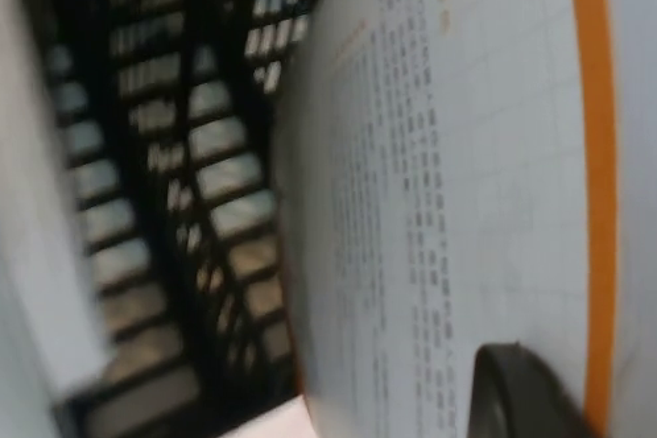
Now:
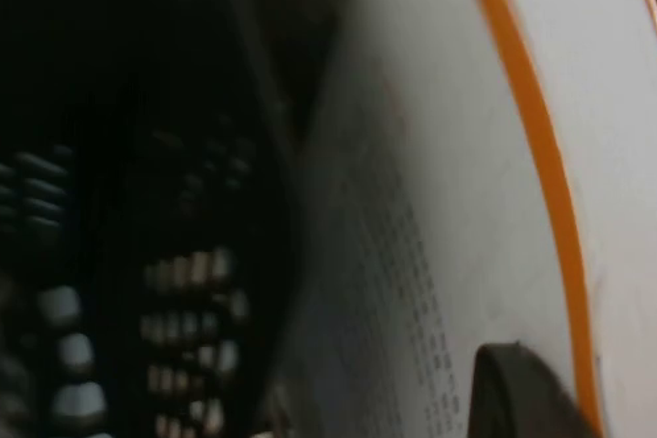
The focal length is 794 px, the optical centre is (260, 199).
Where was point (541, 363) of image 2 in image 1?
on the gripper
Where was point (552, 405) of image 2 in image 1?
on the gripper
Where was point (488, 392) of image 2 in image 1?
on the gripper
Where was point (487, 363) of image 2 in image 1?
on the gripper
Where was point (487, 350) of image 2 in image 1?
on the gripper
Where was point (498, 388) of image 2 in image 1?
on the gripper
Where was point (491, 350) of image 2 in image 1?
on the gripper
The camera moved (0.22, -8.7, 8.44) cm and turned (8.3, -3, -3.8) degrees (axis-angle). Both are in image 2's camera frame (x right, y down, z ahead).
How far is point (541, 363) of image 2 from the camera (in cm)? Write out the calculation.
Match in image 1: it moves with the camera, so can't triangulate
Depth ≈ 11.3 cm
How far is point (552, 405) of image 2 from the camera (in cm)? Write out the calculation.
Match in image 1: it moves with the camera, so can't triangulate
Depth ≈ 9.1 cm
